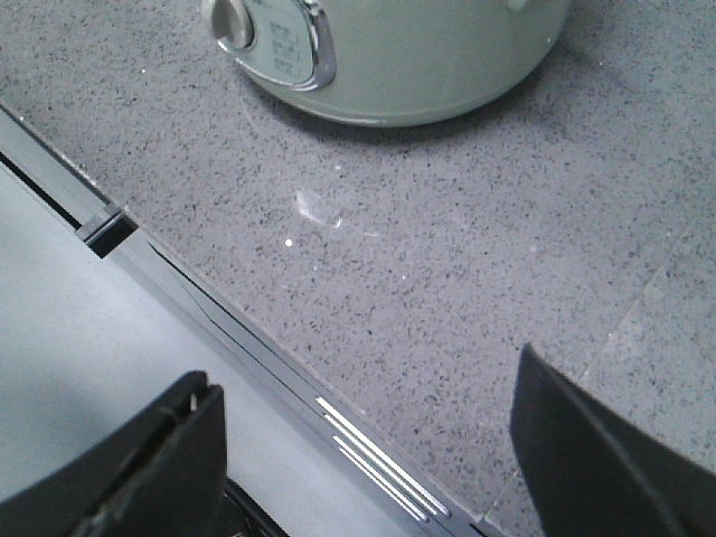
Question: How far away from the viewer does point [413, 208] sit? In millimetres, please. Answer in a sentence.
Answer: Point [413, 208] lies at roughly 344 mm from the camera.

Question: Distance of point [397, 299] from the lens? In millimetres, please. Answer in a sentence.
Answer: The distance from the camera to point [397, 299] is 317 mm.

Question: What's the depth of point [535, 243] in this frame? In millimetres, please. Answer in a sentence.
Answer: The distance between the camera and point [535, 243] comes out to 330 mm.

Question: How far from the camera would you say point [359, 272] is? In millimetres, please. Answer in a sentence.
Answer: From the viewpoint of this photo, point [359, 272] is 325 mm away.

Question: Tell me the distance from the camera to point [62, 285]. In millimetres, please. Answer in a sentence.
Answer: From where the picture was taken, point [62, 285] is about 1019 mm away.

Question: I'm trying to figure out if point [675, 520] or point [290, 308] is closer to the camera. Which? Answer in a sentence.
Answer: Comparing how far point [675, 520] and point [290, 308] are from the camera, the nearer is point [675, 520].

